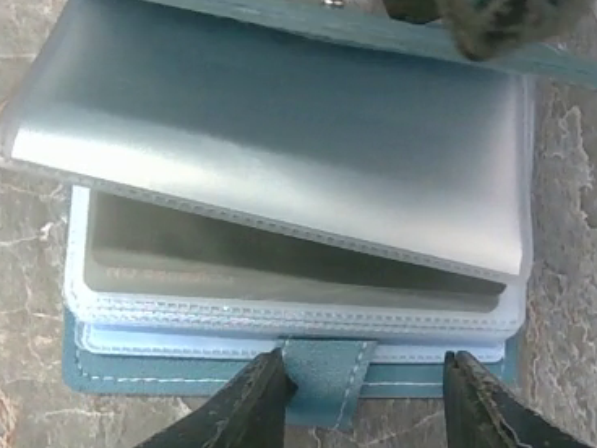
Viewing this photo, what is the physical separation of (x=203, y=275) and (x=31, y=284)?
0.150 feet

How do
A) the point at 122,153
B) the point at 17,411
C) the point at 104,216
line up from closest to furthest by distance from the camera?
1. the point at 122,153
2. the point at 104,216
3. the point at 17,411

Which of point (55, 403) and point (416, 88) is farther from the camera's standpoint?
point (55, 403)

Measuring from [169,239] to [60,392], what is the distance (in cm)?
5.0

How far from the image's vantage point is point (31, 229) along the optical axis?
161mm

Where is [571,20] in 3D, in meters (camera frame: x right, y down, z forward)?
(0.025, -0.018, 0.062)

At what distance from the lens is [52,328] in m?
0.160

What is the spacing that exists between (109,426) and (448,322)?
3.16 inches

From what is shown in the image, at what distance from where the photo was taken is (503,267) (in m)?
0.124

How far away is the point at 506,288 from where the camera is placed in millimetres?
144

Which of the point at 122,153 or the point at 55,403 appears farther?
the point at 55,403

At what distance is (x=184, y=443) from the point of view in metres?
0.092

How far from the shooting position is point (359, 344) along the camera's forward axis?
0.492 feet

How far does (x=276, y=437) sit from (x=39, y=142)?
6.3 cm

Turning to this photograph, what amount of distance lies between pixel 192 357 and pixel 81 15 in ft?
0.233

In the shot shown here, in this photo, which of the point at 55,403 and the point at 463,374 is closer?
the point at 463,374

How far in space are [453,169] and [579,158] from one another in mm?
63

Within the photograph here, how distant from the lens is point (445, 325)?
0.146 metres

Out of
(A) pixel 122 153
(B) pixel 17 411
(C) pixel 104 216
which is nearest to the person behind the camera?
(A) pixel 122 153

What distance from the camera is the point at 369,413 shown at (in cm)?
16.6

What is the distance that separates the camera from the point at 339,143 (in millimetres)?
123

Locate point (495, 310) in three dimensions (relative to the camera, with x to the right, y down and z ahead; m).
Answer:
(0.042, 0.018, 0.145)

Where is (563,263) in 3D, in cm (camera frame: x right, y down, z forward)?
(6.7, 1.0, 17.1)
